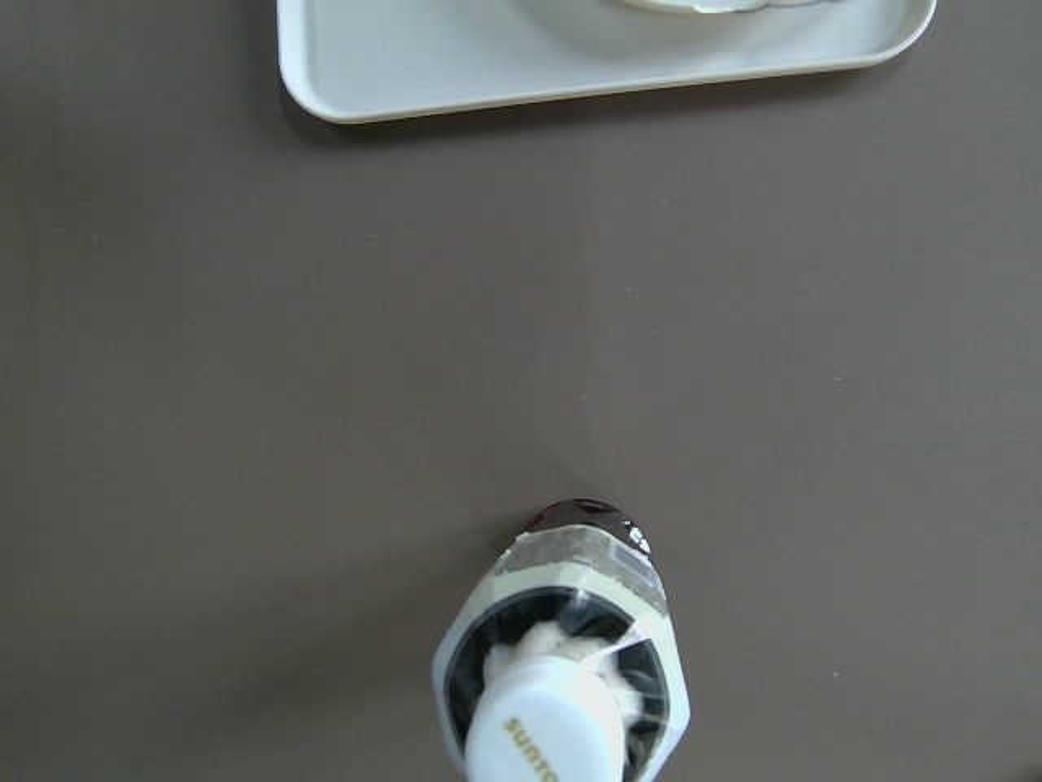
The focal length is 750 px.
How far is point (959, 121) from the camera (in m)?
0.342
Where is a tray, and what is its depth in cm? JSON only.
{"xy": [360, 61], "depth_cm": 37.3}
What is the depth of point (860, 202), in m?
0.345
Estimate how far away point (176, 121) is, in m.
0.383
